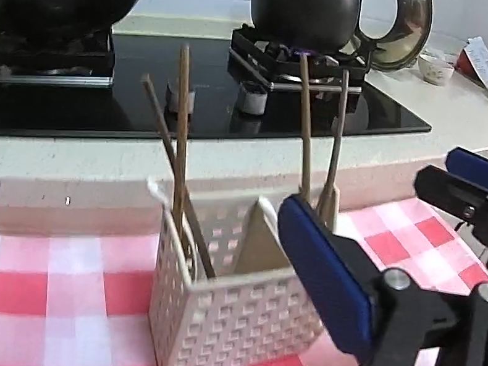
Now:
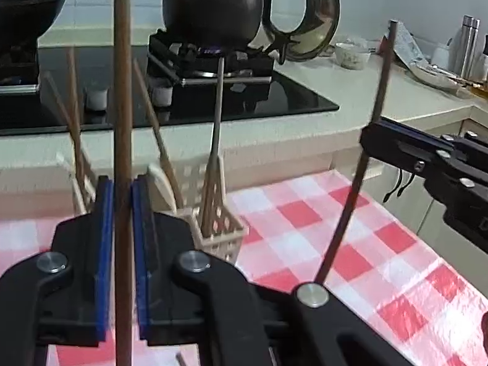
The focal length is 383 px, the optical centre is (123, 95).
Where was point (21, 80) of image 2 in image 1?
[92, 71]
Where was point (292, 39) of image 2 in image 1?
[378, 46]
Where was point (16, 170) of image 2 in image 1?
[85, 183]
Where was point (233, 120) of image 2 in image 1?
[327, 135]
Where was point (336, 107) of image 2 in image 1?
[429, 128]
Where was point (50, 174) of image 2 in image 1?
[126, 190]
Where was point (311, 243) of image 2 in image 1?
hidden
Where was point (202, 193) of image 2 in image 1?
hidden
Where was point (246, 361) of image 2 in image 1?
on the gripper
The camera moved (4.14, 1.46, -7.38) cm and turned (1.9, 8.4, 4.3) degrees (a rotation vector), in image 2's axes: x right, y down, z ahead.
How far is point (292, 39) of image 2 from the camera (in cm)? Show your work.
Match in image 1: (378, 46)
Lens distortion: too large to triangulate
Estimated depth ≈ 91.6 cm
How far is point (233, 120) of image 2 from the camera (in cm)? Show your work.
Match in image 1: (327, 135)
Lens distortion: too large to triangulate
Estimated depth ≈ 57.9 cm
